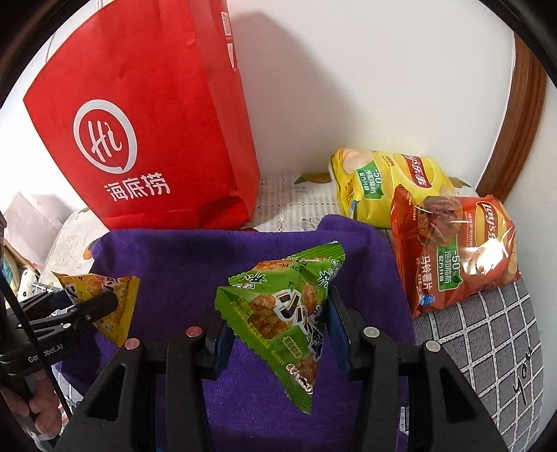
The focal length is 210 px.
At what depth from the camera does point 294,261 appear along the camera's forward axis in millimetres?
109

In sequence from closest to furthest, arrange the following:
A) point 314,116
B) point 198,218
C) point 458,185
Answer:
point 198,218
point 314,116
point 458,185

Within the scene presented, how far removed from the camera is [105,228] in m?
0.283

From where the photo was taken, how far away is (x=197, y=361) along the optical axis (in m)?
0.064

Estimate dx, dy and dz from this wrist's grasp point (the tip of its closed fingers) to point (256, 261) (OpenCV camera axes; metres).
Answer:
(-0.026, -0.013, 0.069)

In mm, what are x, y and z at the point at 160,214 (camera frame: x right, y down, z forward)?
(-136, -25, 210)

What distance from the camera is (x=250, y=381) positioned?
144mm

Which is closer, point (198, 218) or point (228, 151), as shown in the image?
point (228, 151)

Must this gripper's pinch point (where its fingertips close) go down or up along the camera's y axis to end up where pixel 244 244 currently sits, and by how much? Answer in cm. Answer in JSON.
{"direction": "up", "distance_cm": 2.9}

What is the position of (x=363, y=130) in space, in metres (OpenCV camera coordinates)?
(0.113, -0.148, 0.258)

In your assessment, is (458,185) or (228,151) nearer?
(228,151)

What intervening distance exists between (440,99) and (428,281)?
10.48 inches

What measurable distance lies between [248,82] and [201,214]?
6.59 inches

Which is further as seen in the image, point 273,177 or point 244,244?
point 273,177

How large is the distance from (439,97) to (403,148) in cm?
10.7

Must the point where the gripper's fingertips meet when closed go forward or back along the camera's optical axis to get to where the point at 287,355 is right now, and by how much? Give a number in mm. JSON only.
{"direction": "back", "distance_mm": 52}

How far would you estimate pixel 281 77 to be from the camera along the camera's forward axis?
20.3 cm

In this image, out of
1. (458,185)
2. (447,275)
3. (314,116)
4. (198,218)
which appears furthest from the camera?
(458,185)

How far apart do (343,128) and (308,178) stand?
0.088m

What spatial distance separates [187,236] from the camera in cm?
20.3

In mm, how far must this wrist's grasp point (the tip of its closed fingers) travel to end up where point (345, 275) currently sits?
71

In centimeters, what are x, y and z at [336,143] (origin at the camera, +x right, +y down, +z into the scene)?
(7.6, -13.1, 27.5)

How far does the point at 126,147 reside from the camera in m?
0.137

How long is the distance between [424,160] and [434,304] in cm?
18.0

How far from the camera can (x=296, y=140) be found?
10.78 inches

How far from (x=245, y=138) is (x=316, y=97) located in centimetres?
10.6

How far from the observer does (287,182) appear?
0.295 metres
